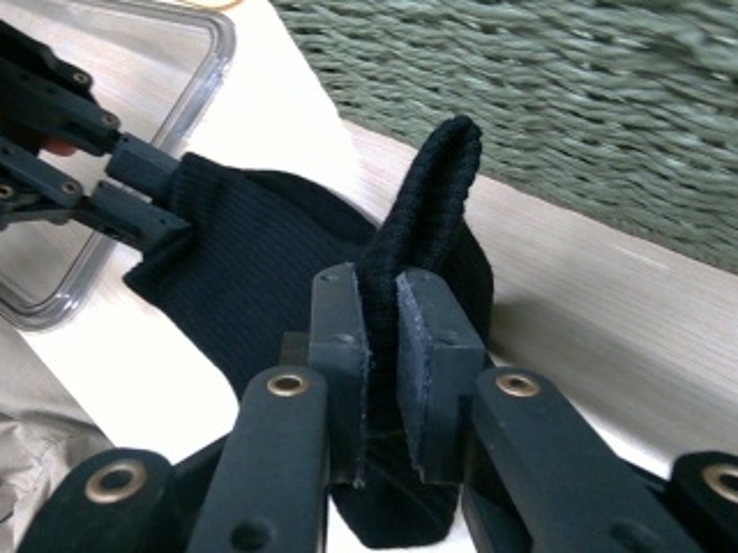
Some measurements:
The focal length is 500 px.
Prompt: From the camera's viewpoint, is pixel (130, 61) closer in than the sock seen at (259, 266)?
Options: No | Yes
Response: No

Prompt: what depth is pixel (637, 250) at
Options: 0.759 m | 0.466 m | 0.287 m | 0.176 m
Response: 0.176 m

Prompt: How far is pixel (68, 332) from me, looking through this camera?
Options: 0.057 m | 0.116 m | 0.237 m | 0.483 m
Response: 0.237 m

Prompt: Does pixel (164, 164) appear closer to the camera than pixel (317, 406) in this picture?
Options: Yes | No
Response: No

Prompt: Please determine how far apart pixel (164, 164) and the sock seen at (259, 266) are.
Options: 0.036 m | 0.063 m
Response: 0.063 m

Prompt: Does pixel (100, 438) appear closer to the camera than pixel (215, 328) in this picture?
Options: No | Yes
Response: No

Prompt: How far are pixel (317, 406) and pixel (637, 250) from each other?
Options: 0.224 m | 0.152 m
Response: 0.152 m

